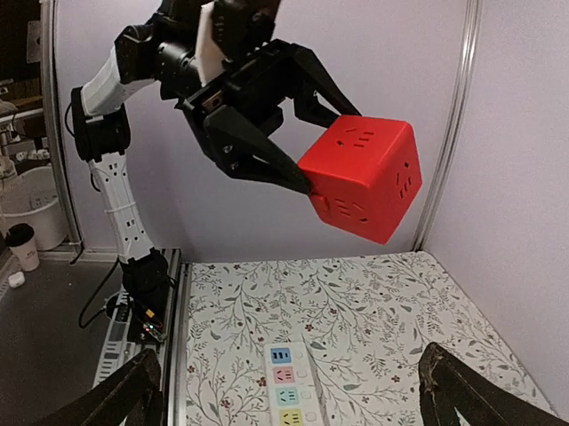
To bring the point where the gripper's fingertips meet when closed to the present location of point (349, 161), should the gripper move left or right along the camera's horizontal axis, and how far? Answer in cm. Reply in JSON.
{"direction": "right", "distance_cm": 3.6}

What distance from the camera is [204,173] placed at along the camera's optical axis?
27.60 inches

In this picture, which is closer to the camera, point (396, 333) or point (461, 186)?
point (396, 333)

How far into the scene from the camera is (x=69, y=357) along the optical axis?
1.408 ft

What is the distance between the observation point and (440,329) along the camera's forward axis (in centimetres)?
59.9

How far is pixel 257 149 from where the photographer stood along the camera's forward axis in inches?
7.36

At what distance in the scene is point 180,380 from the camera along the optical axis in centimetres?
45.0

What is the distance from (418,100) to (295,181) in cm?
66.9

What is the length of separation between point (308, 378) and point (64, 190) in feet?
2.288

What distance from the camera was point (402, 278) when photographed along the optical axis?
76.2 centimetres

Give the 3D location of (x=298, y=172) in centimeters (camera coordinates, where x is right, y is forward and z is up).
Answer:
(0.8, 18.8, 2.4)

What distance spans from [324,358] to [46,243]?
30.99 inches

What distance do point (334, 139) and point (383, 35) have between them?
0.590 metres

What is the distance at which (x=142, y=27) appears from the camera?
246 mm

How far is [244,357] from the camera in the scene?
0.515 metres

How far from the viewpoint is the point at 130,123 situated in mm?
607

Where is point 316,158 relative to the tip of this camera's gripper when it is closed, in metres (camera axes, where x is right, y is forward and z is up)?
(0.018, 0.096, 0.086)

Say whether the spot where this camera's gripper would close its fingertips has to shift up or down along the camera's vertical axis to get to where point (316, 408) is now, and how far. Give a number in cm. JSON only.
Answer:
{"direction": "down", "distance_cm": 25.6}

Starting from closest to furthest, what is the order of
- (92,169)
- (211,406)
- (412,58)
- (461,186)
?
(211,406) < (92,169) < (412,58) < (461,186)

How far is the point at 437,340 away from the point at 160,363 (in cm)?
57.1

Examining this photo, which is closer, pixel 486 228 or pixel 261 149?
pixel 261 149

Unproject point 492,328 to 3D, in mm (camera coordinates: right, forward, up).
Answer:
(513, 592, -291)

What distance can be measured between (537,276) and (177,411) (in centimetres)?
74.7

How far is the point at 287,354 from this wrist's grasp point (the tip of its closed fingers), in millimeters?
452

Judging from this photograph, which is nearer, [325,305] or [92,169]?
[92,169]

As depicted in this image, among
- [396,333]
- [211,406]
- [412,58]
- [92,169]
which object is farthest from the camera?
[412,58]

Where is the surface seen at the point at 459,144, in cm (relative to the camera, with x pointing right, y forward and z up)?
(48.7, 74.4, 18.9)
